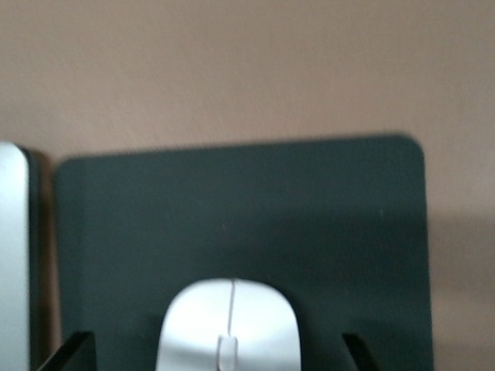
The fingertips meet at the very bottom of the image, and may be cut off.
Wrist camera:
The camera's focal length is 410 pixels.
- How far do the fingertips need to slide left or right to match up with the white mouse at <230, 370>? Measure in millimetres.
- right by 6 mm
